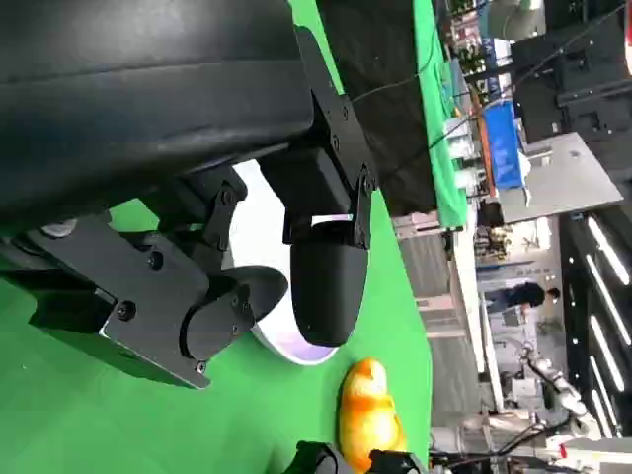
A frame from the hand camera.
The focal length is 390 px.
Query: Who is nearer to the camera, the surface at (344,415) or the surface at (400,209)?
Result: the surface at (344,415)
Query: Along the viewing direction, how far away is the surface at (586,133)?
Result: 203.1 centimetres
Query: Next: the surface at (139,416) or the surface at (588,43), which is closer to the camera?
Result: the surface at (139,416)
